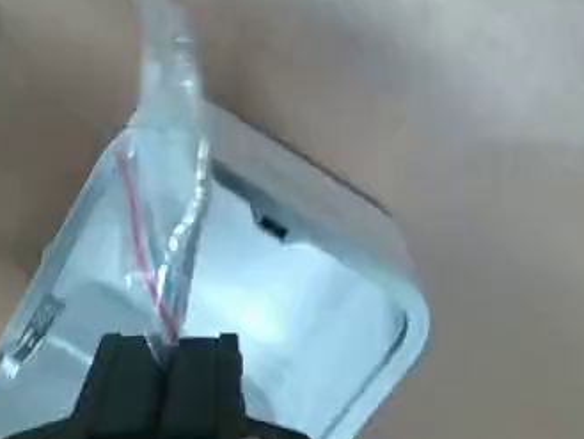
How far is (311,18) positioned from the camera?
0.359 m

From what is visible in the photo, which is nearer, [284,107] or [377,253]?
[377,253]

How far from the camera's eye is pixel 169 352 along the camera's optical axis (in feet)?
0.441

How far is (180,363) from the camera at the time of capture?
5.14 inches

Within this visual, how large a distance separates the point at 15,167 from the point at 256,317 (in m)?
0.169

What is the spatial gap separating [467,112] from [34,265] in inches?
10.55

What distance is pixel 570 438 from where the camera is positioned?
414 mm

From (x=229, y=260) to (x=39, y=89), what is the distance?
0.485ft

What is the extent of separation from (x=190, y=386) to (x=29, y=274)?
328 mm

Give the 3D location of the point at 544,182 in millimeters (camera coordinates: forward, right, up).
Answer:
(374, 130, 20)

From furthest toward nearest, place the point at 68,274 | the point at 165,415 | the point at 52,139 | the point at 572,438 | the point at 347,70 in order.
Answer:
the point at 572,438, the point at 52,139, the point at 347,70, the point at 68,274, the point at 165,415

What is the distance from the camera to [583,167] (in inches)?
14.59

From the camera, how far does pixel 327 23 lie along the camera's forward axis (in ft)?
1.178

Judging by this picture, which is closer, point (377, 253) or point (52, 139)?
point (377, 253)

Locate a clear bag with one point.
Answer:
(171, 169)

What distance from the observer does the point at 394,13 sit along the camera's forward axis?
0.355 meters

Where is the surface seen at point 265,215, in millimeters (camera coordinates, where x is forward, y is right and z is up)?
(275, -11, 2)

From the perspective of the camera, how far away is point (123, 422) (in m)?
0.108
